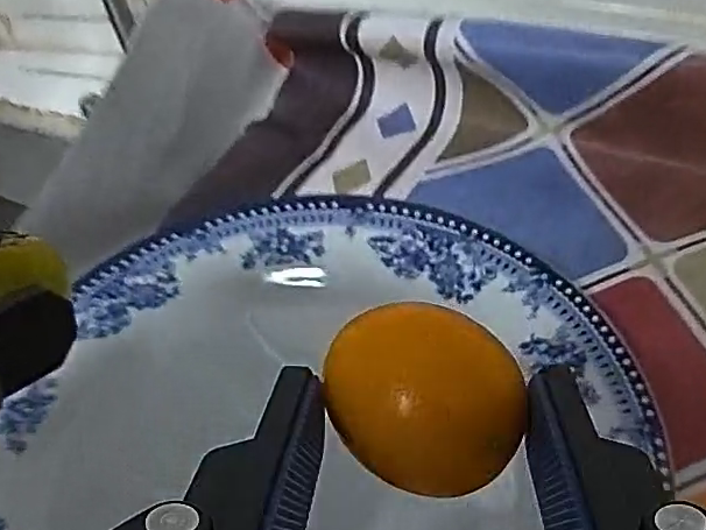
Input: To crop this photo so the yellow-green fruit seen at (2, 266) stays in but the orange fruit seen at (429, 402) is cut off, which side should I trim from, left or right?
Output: right
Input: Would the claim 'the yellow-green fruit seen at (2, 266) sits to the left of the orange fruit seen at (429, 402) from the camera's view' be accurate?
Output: yes
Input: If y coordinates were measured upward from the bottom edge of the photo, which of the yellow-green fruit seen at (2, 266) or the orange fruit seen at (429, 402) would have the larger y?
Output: the yellow-green fruit
